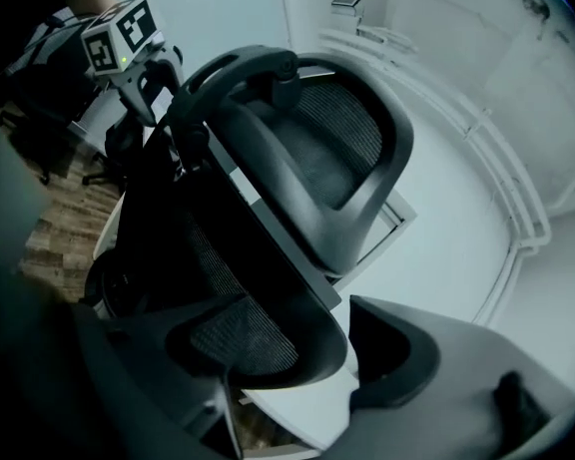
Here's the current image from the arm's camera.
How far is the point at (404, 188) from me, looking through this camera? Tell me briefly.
In this image, the depth of the point at (404, 188) is roughly 93.9cm.

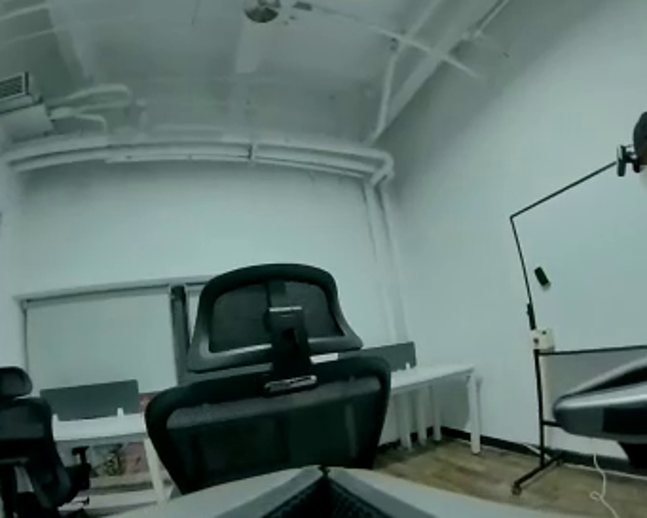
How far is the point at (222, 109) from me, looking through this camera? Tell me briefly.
In this image, the depth of the point at (222, 109) is roughly 279.6cm.

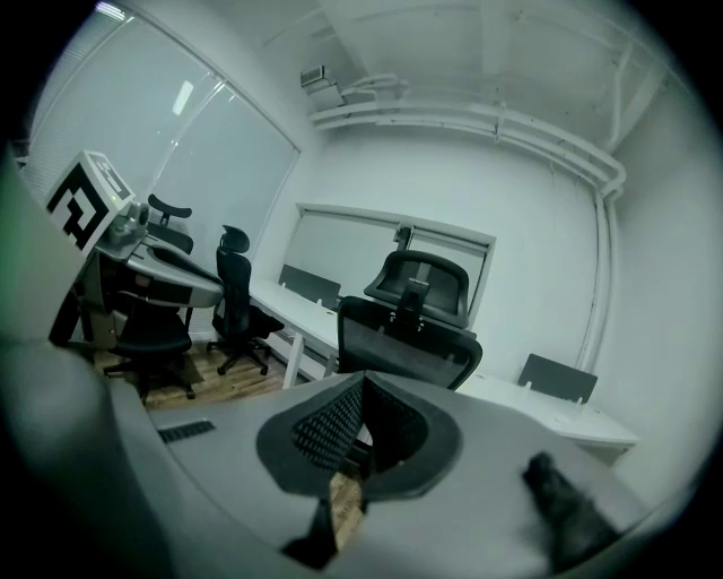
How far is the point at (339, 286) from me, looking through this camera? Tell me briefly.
In this image, the depth of the point at (339, 286) is roughly 158.0cm.

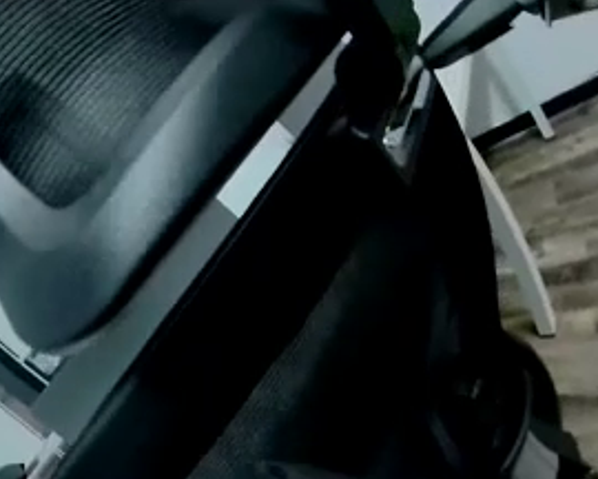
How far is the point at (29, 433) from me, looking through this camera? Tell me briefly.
In this image, the depth of the point at (29, 433) is roughly 67.4cm.

